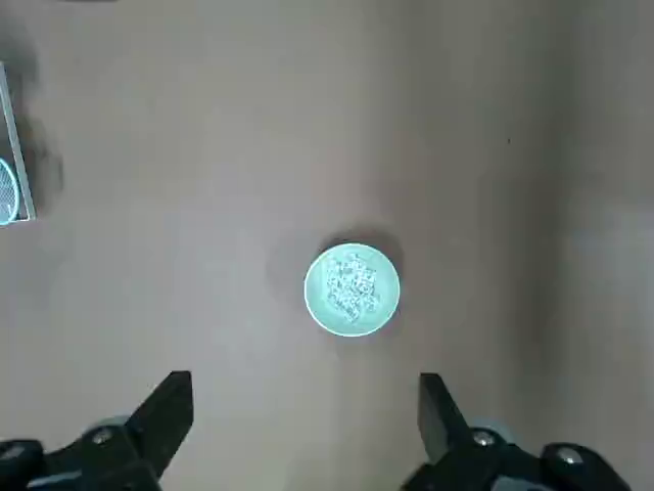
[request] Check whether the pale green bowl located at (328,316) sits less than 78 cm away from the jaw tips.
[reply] Yes.
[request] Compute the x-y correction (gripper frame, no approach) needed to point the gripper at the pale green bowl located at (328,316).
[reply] Right by 0.1 cm / down by 10.0 cm.
